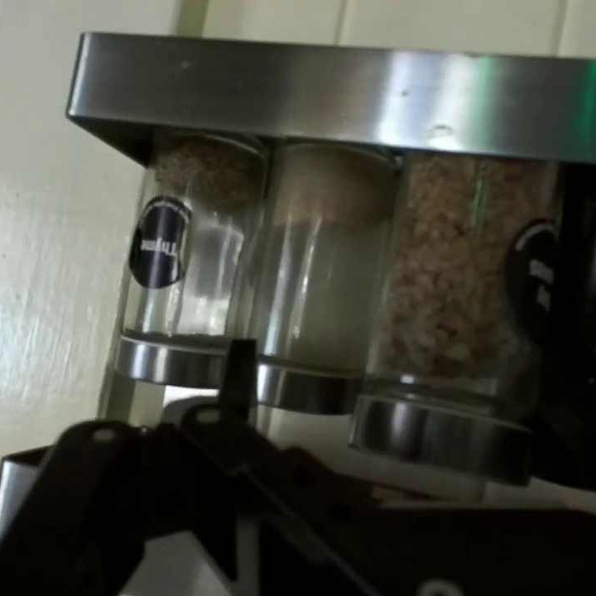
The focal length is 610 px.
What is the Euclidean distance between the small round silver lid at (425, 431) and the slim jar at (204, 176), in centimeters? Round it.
12 cm
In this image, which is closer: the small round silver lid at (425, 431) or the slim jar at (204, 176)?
the small round silver lid
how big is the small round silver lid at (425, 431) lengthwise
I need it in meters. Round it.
0.04 m
